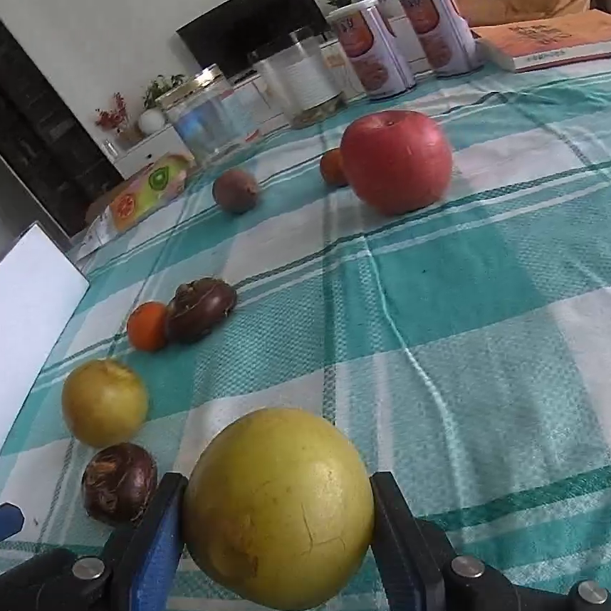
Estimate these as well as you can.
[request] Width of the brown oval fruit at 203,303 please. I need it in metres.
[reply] 0.05 m
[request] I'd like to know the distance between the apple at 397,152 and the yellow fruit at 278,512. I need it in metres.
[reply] 0.20 m
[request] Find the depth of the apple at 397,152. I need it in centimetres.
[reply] 21 cm
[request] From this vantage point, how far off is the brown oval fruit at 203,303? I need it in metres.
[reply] 0.25 m
